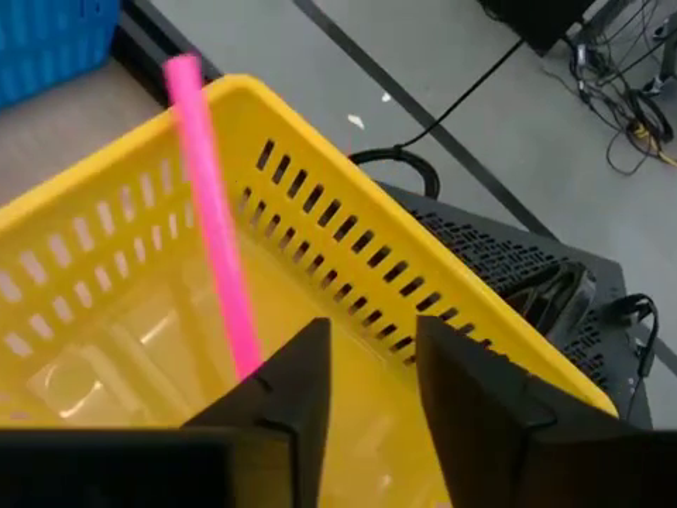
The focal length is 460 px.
**Work out whether the yellow bin @ <86, 295> or the surface at <395, 57> is the more distant one.**
the surface at <395, 57>

**Which is nearest the camera out of the surface at <507, 443> and the pink pencil @ <213, 225>?**
the surface at <507, 443>

**Looking at this photo, is the surface at <263, 323> or the surface at <570, 127> farther from where the picture was taken?**
the surface at <570, 127>

